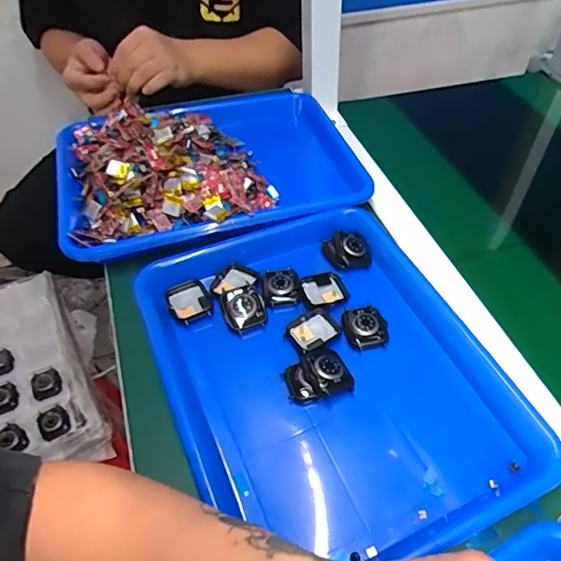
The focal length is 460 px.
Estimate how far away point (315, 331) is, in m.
0.418
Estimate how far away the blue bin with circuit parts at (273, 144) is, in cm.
56.2
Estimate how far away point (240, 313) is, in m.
0.426
